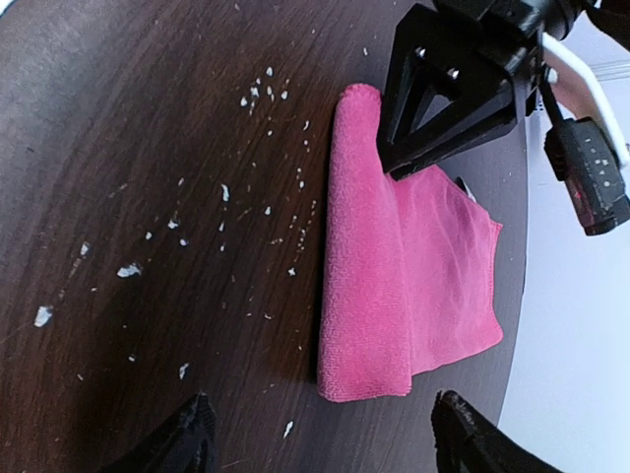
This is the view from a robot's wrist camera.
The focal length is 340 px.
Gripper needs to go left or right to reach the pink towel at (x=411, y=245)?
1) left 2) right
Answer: 2) right
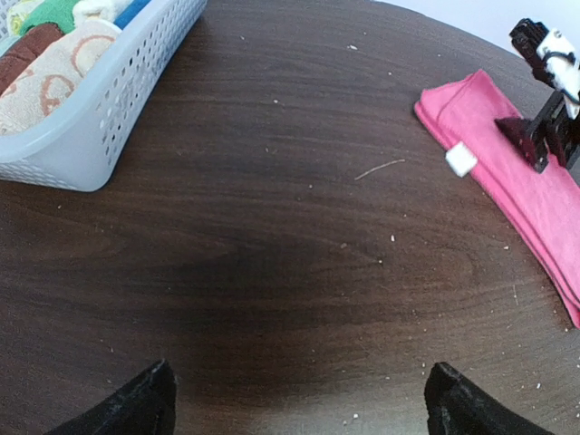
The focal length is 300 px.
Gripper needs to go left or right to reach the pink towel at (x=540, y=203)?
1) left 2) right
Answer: 2) right
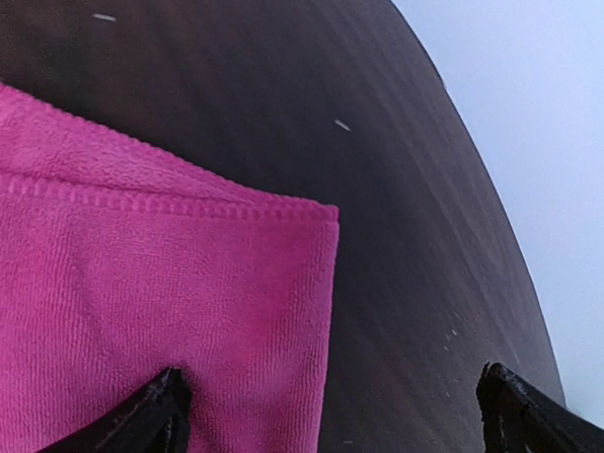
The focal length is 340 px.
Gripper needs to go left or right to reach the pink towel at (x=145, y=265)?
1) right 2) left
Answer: 2) left
